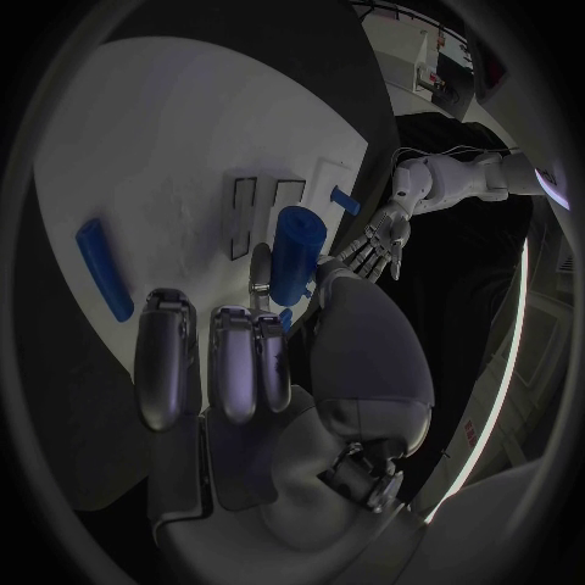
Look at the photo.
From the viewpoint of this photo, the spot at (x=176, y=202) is 0.081 m away.
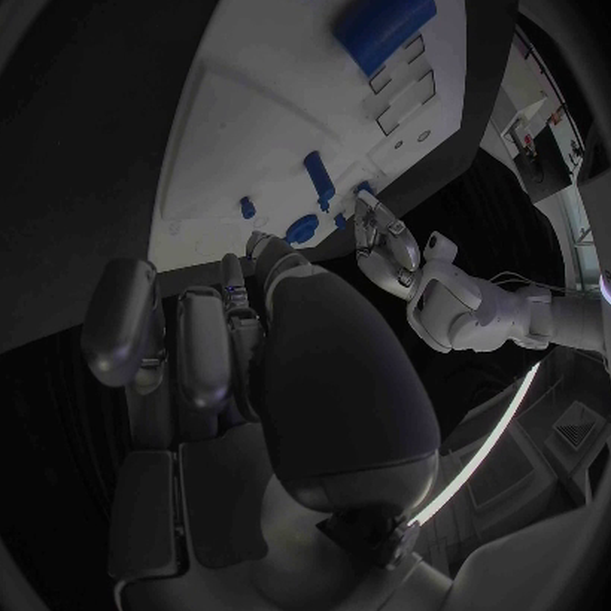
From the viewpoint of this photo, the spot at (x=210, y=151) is 0.103 m away.
